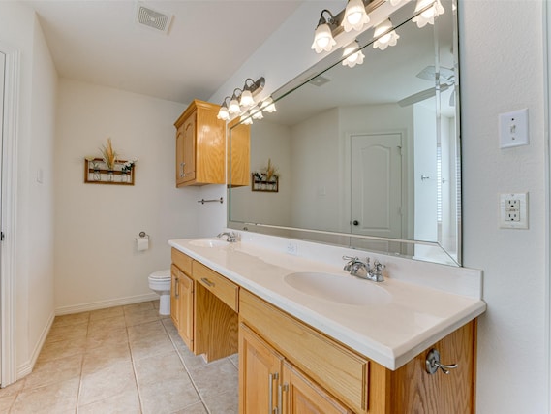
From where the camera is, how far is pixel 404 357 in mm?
547

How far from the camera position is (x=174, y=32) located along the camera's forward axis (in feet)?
5.92

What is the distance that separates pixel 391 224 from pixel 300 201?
2.00 feet

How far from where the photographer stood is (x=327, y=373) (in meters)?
0.68

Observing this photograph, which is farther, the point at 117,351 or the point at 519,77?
the point at 117,351

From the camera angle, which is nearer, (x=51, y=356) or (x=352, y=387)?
(x=352, y=387)

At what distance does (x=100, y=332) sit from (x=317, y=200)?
2.19 m

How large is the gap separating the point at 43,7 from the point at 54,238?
6.23ft

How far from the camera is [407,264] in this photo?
3.36ft

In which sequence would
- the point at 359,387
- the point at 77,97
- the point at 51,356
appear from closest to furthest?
1. the point at 359,387
2. the point at 51,356
3. the point at 77,97

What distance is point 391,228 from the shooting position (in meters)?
1.11

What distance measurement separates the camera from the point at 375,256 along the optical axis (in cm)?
115

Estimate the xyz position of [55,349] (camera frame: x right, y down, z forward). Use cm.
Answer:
(-167, 108, 180)

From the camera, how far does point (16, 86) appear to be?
145 centimetres

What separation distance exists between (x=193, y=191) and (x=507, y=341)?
297 centimetres

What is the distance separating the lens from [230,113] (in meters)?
2.30

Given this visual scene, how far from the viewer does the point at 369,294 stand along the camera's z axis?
3.28ft

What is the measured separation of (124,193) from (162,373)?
1918 mm

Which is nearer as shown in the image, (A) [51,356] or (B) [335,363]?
(B) [335,363]

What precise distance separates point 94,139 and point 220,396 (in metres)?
2.66

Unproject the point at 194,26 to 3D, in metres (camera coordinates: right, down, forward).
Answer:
(-0.59, -1.30, 1.76)

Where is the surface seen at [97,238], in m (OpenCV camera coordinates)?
(-1.91, 0.34, 2.56)

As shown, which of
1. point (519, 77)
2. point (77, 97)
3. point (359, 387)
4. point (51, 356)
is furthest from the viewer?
point (77, 97)
